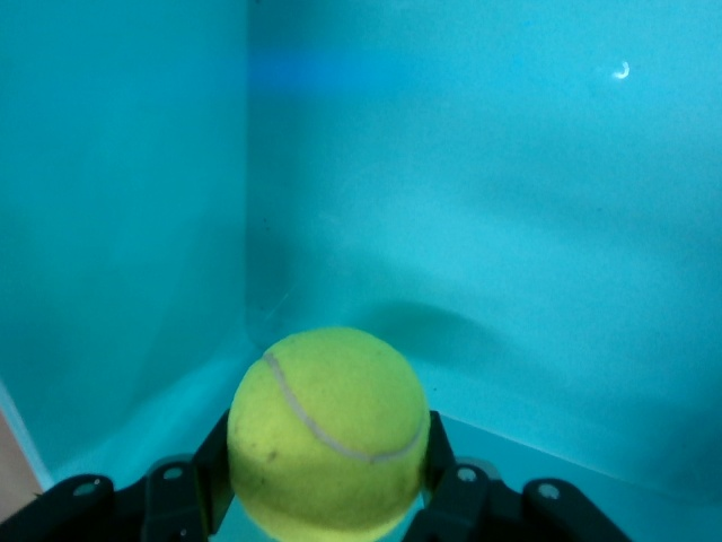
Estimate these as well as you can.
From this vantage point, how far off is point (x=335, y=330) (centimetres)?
about 13.8 centimetres
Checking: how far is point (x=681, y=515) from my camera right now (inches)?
about 7.2 inches
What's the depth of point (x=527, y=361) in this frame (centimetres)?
about 17.6 centimetres
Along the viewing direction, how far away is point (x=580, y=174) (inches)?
about 5.3 inches
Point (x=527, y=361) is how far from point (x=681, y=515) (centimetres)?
about 9.6 centimetres
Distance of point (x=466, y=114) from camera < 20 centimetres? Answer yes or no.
yes
